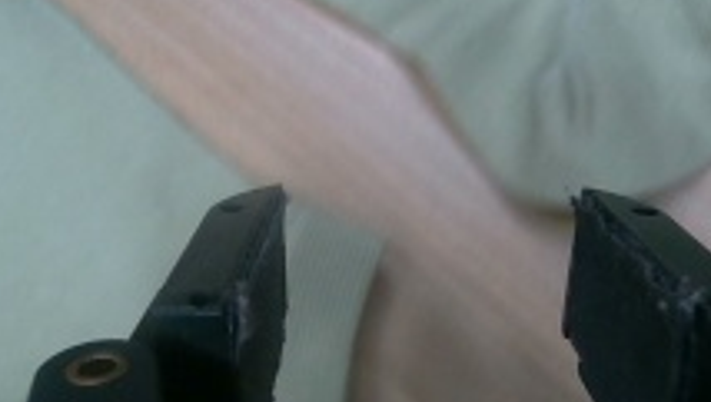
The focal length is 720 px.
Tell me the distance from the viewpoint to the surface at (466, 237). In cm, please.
14.4 centimeters
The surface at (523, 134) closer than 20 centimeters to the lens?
yes
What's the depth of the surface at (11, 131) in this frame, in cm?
16.3 centimeters
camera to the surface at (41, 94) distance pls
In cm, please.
16.5 centimeters
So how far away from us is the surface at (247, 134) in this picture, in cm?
15.7 centimeters
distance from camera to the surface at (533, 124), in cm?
15.0 centimeters
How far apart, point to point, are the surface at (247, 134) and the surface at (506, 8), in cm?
6.3 centimeters
